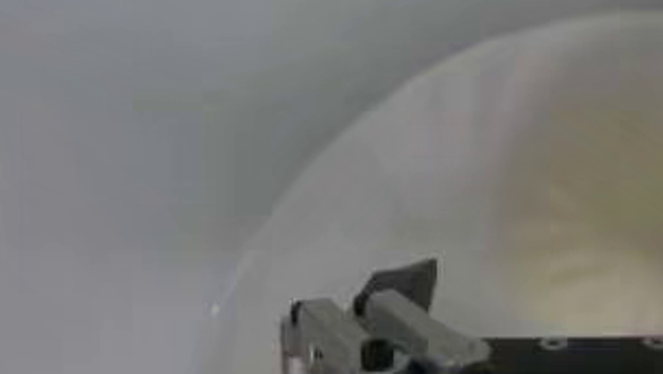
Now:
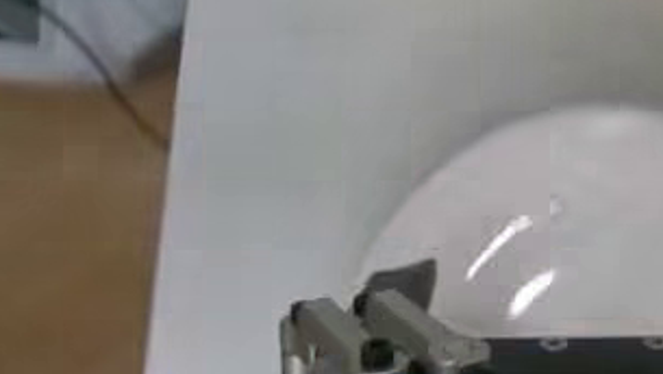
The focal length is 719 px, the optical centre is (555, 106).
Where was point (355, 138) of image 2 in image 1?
[252, 43]
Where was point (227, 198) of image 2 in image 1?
[23, 131]
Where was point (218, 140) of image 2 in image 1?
[14, 30]
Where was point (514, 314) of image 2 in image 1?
hidden
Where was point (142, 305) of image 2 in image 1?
hidden
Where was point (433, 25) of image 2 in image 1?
out of view
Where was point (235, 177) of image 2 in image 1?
[40, 95]
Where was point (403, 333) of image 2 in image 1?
on the gripper
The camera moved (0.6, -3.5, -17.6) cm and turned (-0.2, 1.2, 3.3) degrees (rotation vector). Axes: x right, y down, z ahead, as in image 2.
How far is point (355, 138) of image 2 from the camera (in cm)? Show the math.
In image 1: (252, 43)
Lens distortion: small
With the camera's turn undone = (252, 43) rotated by (0.2, -1.2, -3.3) degrees = (231, 58)
Disparity in x = 231 - 355 = -124 px
Pixels from centre = 231 - 555 = -324 px
Depth = (focal length · move right - pixels from centre · move ahead) / disparity = (719 · 0.6 - (-324) · (-17.6)) / (-124) = (431.4 - 5702.4) / (-124) = -5271 / (-124) = 42.5 cm
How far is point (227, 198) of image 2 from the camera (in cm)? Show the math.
In image 1: (23, 131)
Lens distortion: too large to triangulate
Depth ≈ 40.9 cm
